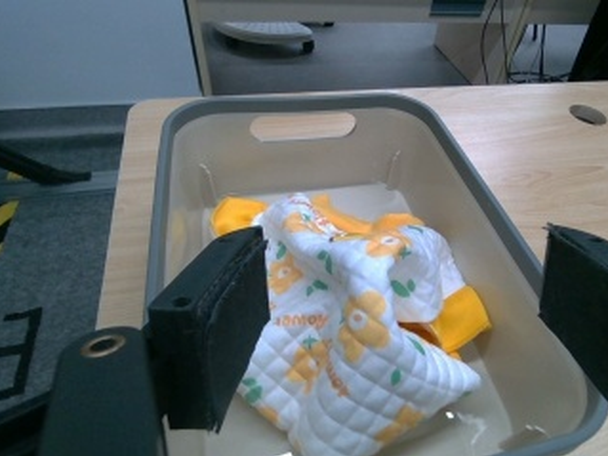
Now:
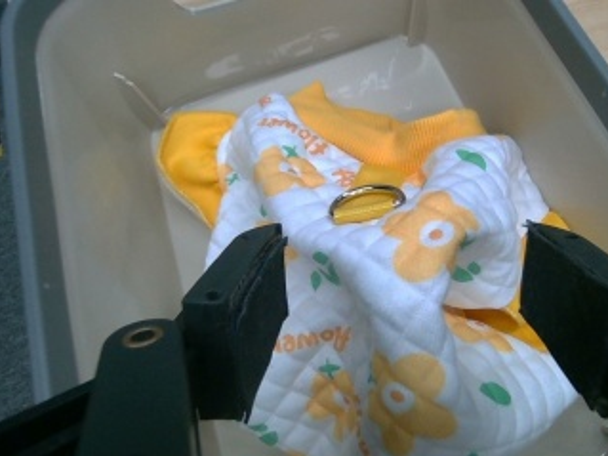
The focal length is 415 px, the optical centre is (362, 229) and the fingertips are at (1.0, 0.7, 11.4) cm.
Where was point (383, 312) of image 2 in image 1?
[356, 271]
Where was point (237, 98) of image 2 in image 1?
[271, 197]
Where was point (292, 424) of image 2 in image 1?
[274, 384]
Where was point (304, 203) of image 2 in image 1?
[312, 237]
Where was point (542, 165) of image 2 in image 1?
[463, 259]
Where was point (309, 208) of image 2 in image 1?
[316, 239]
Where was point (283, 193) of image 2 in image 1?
[300, 232]
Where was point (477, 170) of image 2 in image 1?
[417, 232]
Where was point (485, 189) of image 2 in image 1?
[420, 238]
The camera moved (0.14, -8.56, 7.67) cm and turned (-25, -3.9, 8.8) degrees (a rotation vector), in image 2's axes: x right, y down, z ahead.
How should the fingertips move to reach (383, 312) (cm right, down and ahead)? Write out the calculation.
In image 1: (356, 271)
Lens distortion: small
With the camera's turn undone = (356, 271) rotated by (25, 3.9, -8.8) degrees = (377, 83)
Parallax in y = 83 - 312 = -229 px
Pixels from centre = 83 - 229 = -146 px
Depth = (focal length * move down - pixels from centre * move ahead) / parallax = (415 * (-8.56) - (-146) * 7.67) / (-229) = (-3552.4 - (-1119.82)) / (-229) = -2432.58 / (-229) = 10.6 cm
Right of the camera = (x - centre x) * depth / focal length = (383 - 362) * 10.6 / 415 = 0.5 cm
Down from the camera = (y - centre y) * depth / focal length = (312 - 229) * 10.6 / 415 = 2.1 cm
Offset = (right, down, depth) - fingertips = (0.5, 2.1, 10.6) - (1.0, 0.7, 11.4) = (-0.5, 1.4, -0.8) cm
If I closed now, would that point be between the fingertips? maybe
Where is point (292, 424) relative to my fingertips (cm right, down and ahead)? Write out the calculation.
In image 1: (274, 384)
Lens distortion: small
With the camera's turn undone = (274, 384) rotated by (25, 3.9, -8.8) degrees = (318, 205)
Parallax in y = 205 - 424 = -219 px
Pixels from centre = 205 - 229 = -24 px
Depth = (focal length * move down - pixels from centre * move ahead) / parallax = (415 * (-8.56) - (-24) * 7.67) / (-219) = (-3552.4 - (-184.08)) / (-219) = -3368.32 / (-219) = 15.4 cm
Right of the camera = (x - centre x) * depth / focal length = (292 - 362) * 15.4 / 415 = -2.6 cm
Down from the camera = (y - centre y) * depth / focal length = (424 - 229) * 15.4 / 415 = 7.2 cm
Offset = (right, down, depth) - fingertips = (-2.6, 7.2, 15.4) - (1.0, 0.7, 11.4) = (-3.6, 6.5, 4.0) cm
If I closed now, would that point be between the fingertips? no
